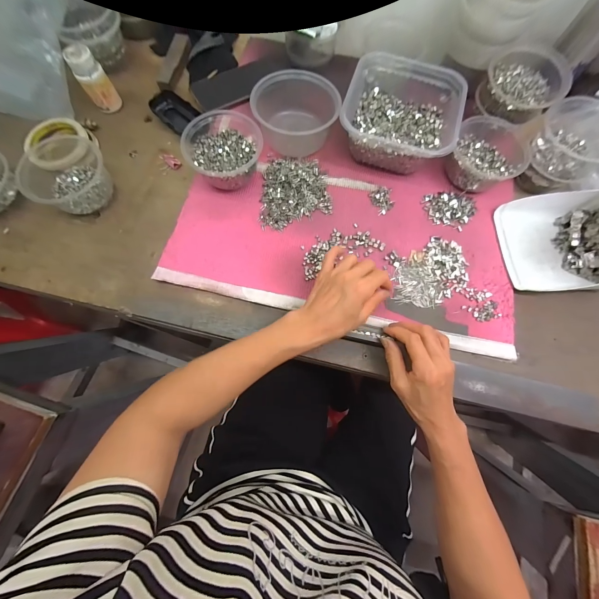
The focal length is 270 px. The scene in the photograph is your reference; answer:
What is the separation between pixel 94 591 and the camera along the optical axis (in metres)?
0.154

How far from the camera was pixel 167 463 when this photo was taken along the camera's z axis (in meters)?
0.260

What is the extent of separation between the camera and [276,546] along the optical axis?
0.242 meters

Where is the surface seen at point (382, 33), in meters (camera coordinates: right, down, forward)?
(0.148, -0.476, 0.485)

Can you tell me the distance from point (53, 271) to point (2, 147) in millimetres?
291

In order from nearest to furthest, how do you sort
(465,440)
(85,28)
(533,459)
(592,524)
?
(465,440), (592,524), (85,28), (533,459)

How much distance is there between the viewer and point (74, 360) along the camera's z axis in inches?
31.42

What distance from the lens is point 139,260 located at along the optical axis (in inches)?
16.47

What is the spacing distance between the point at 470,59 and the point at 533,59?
91 millimetres

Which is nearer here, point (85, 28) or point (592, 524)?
point (592, 524)

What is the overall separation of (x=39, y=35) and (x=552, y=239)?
2.821ft

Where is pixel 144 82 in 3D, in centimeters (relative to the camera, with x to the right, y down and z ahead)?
(-29.3, -41.1, 51.3)

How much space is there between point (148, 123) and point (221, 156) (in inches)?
7.29

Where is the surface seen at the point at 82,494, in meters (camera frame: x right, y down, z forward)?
(-0.164, 0.147, 0.204)

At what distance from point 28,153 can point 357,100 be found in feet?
1.762

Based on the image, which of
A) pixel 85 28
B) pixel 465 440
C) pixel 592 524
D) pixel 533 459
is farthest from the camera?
pixel 533 459

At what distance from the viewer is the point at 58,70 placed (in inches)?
17.27

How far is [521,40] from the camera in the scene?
0.416 metres

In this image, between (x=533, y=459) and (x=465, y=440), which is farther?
(x=533, y=459)

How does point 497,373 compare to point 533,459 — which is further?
point 533,459

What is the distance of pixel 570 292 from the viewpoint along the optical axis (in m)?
0.412

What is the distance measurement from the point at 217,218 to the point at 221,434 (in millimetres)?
387

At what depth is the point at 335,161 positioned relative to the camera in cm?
46.2
